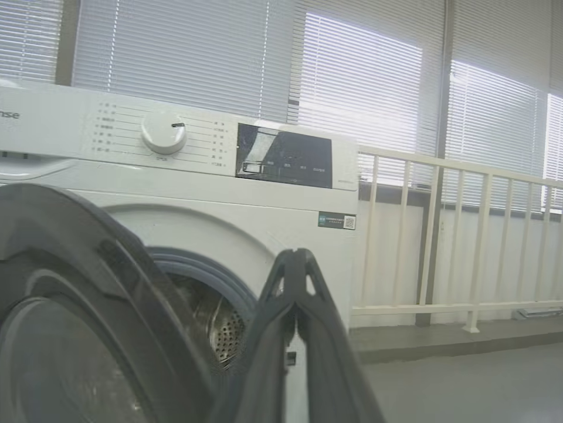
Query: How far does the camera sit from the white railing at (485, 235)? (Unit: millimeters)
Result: Approximately 1296 millimeters
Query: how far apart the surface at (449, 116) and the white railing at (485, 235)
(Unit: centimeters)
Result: Approximately 61.0 centimeters
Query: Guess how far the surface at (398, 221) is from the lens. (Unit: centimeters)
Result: Approximately 124.0 centimeters
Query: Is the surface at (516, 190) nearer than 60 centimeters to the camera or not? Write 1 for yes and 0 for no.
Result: 0
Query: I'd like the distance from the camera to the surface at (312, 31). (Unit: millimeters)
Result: Approximately 1217 millimeters
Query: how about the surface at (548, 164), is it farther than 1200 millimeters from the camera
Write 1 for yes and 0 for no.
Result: 1
